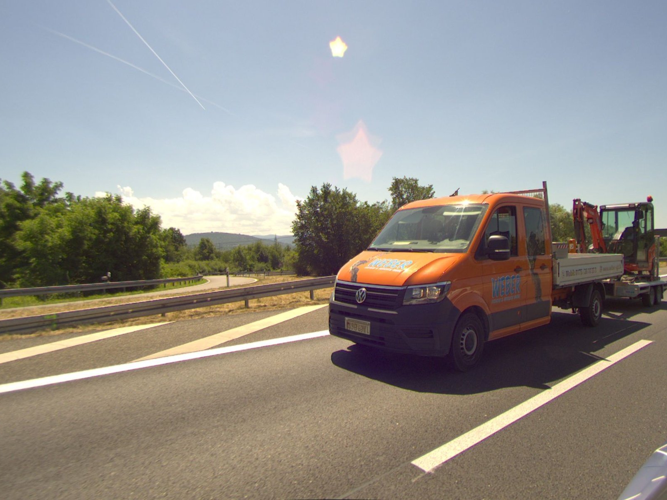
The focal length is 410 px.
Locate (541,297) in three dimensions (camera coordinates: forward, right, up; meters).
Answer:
(6.26, 3.16, -0.69)

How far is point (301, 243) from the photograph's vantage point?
37884mm

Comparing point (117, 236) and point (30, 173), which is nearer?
point (117, 236)

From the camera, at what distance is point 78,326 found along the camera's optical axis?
768 centimetres

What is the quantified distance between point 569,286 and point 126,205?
1026 inches

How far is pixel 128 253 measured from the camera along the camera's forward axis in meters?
27.9

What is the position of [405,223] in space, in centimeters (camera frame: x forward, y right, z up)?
(694, 122, 42)

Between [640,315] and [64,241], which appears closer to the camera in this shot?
[640,315]

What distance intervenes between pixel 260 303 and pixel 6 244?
2858 cm

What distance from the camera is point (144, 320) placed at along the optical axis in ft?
26.9

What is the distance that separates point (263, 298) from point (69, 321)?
14.9ft

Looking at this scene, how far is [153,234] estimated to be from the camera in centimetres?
3199

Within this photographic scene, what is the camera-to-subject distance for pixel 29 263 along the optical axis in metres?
23.9

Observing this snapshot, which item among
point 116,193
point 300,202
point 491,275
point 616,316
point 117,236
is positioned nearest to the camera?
point 491,275

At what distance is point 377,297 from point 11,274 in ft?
101

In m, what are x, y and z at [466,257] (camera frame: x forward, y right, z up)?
(5.20, 1.68, -0.09)

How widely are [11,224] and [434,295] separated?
33202 millimetres

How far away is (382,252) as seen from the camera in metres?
6.35

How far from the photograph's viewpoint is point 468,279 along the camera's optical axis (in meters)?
5.06

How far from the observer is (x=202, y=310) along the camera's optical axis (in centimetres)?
938

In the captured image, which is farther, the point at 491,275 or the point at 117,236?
the point at 117,236

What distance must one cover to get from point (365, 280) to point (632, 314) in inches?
269

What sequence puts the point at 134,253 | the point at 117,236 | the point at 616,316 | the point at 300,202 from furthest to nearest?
the point at 300,202 → the point at 134,253 → the point at 117,236 → the point at 616,316
